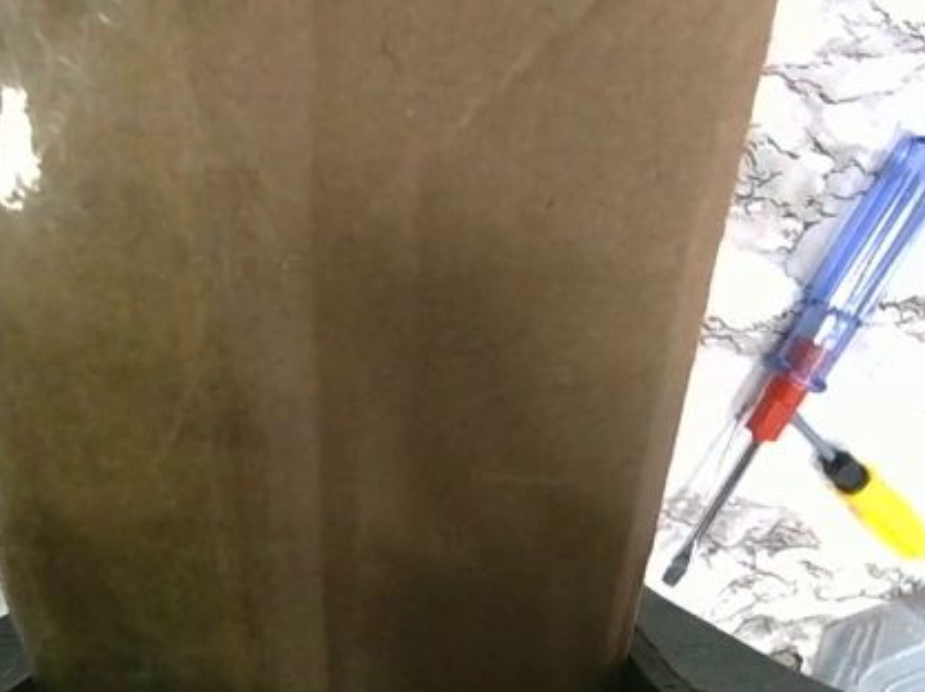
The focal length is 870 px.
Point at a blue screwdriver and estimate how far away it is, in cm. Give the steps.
Location: (921, 169)
Edge pixels: (779, 347), (826, 377)
Size in pixels = sqrt((826 - 779)^2 + (377 - 347)^2) = 56 px
True size ≈ 2.0 cm
Depth = focal length * true size / size in pixels = 870 * 2.0 / 56 = 31.1 cm
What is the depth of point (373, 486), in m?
0.073
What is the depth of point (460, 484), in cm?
7.4
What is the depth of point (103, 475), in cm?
7.0
